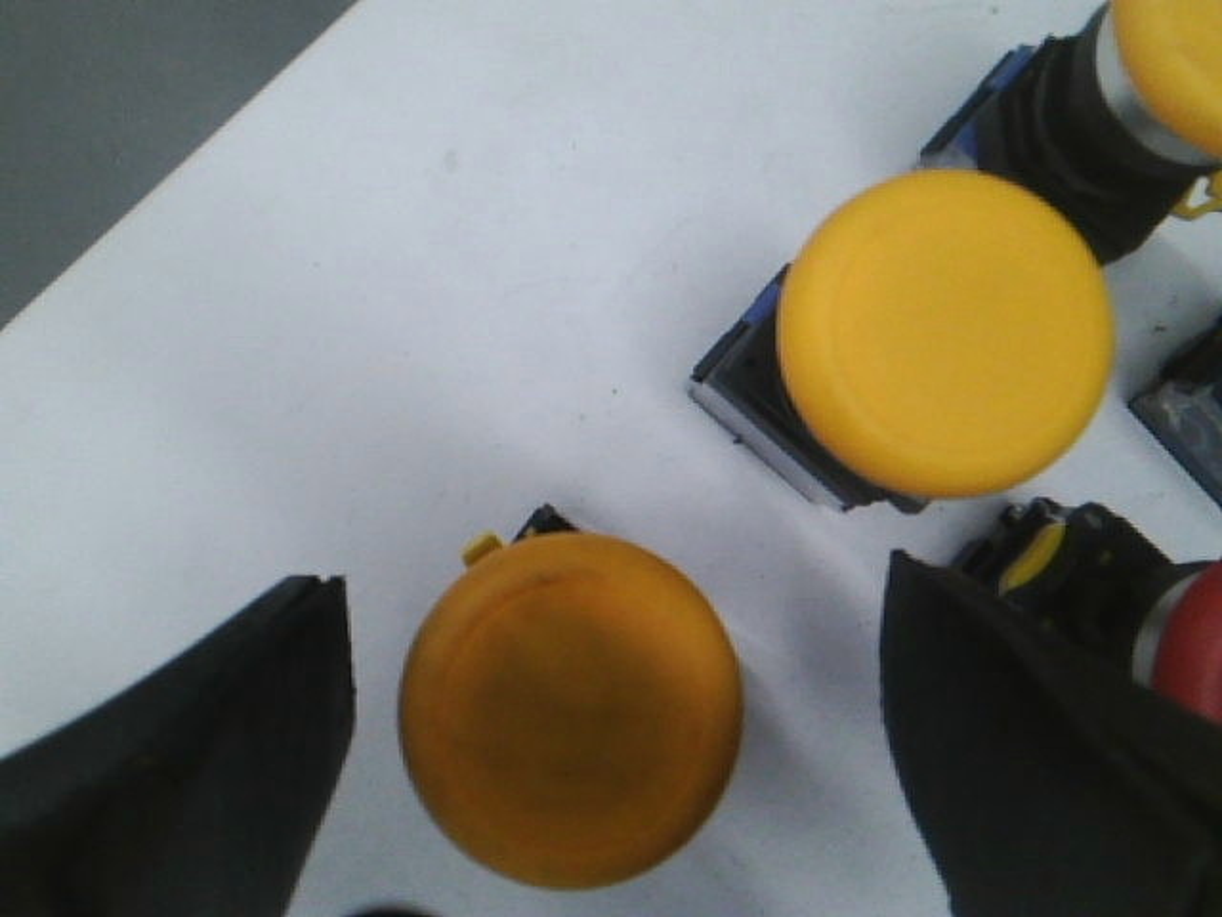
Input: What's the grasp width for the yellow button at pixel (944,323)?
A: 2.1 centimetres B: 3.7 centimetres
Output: B
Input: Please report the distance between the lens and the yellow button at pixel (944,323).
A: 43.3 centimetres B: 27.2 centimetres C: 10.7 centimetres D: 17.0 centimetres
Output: C
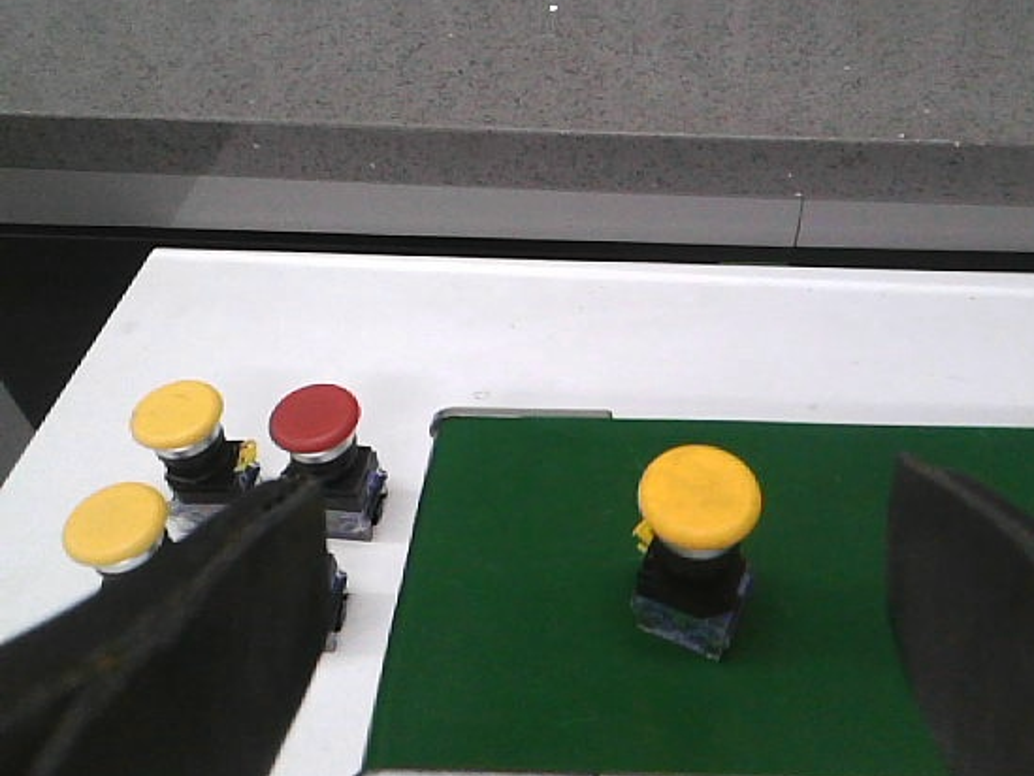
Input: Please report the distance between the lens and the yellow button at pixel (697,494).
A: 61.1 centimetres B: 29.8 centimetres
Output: B
